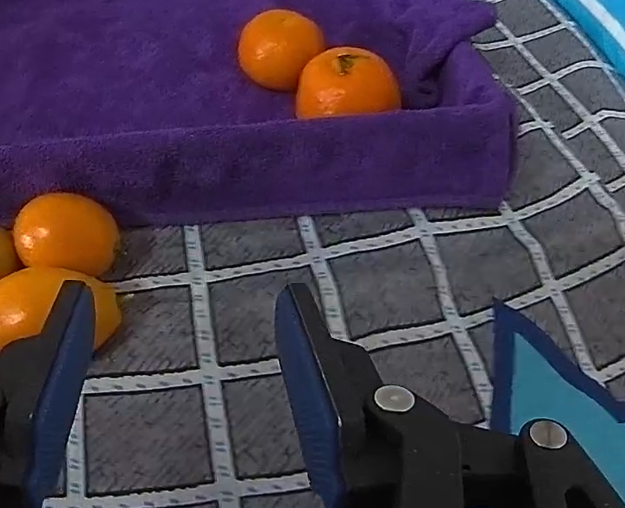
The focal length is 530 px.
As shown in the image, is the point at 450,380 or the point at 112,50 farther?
the point at 112,50

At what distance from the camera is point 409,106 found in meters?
0.23

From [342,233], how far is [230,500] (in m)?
0.10

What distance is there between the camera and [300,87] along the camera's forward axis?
202 mm

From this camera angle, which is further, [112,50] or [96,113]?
[112,50]

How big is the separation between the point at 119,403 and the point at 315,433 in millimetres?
86

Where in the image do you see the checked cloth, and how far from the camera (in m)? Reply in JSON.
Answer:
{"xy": [562, 264], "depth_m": 0.191}

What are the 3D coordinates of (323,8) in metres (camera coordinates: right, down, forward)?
(0.011, -0.140, 0.286)

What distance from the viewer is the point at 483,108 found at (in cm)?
19.1

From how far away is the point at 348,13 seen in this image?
0.28m

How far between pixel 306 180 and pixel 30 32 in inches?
7.71

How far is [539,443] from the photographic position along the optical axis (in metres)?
0.08

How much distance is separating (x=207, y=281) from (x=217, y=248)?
0.048ft

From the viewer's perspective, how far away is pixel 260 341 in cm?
16.8

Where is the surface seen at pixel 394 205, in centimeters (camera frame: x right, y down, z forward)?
(3.1, -1.8, 20.0)

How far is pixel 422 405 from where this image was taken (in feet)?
0.28

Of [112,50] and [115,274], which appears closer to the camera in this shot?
[115,274]

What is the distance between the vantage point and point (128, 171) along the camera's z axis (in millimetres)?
169
